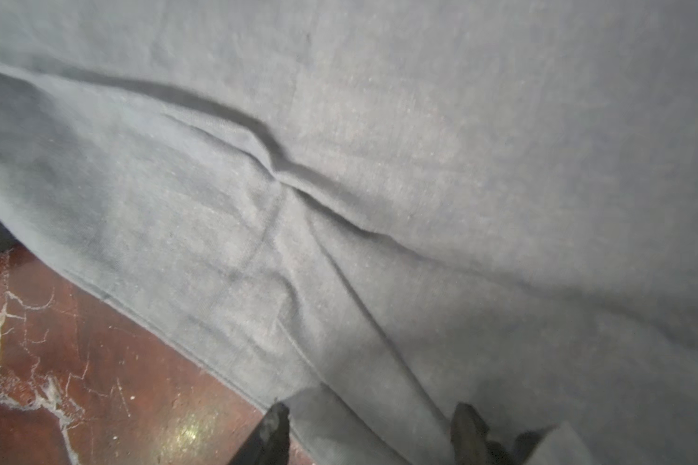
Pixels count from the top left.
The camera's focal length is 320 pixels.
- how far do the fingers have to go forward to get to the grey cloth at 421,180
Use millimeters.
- ~39 millimetres
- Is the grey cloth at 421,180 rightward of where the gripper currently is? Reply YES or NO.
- YES
